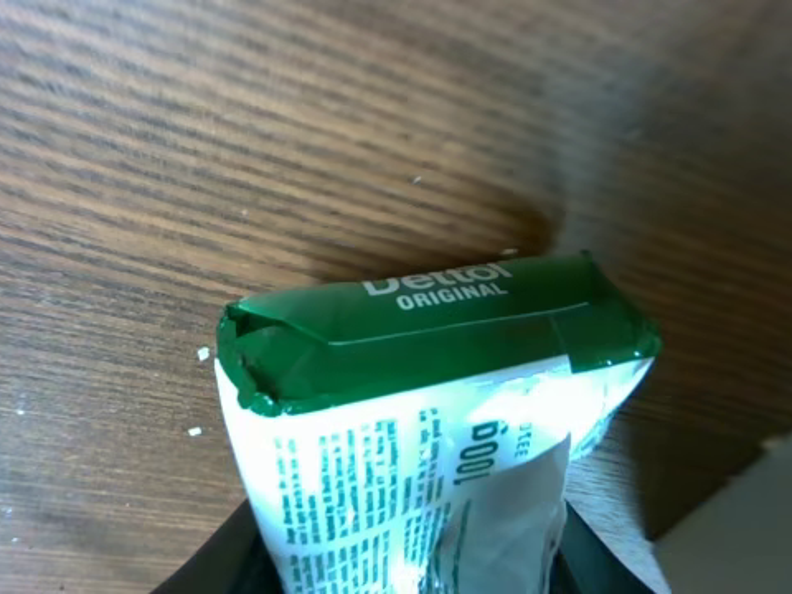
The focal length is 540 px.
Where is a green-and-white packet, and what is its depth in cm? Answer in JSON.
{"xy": [424, 388], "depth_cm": 5.6}
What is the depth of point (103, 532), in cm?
12.9
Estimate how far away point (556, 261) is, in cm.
7.8
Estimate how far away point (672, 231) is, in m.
0.094
